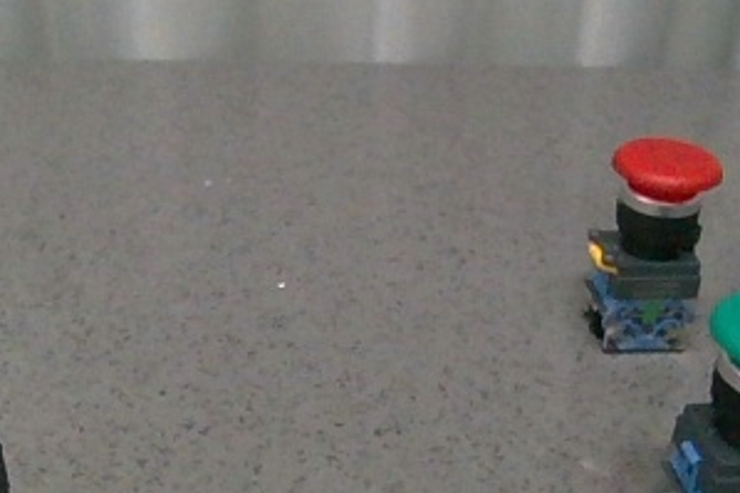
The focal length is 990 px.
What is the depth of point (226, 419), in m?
0.345
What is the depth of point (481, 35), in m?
0.685
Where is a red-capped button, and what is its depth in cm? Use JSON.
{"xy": [666, 172], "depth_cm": 35.0}
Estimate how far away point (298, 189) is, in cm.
51.0
